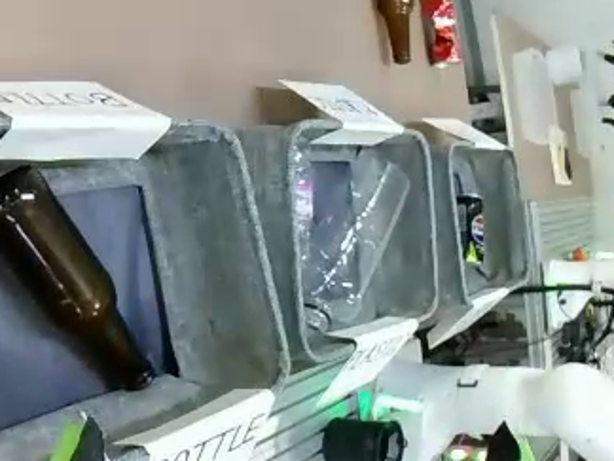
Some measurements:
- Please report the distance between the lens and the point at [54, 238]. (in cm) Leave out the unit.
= 45.3
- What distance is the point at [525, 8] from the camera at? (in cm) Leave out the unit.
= 360.5
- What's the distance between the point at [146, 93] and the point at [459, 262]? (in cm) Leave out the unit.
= 47.6
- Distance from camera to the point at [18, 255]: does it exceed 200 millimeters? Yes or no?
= Yes
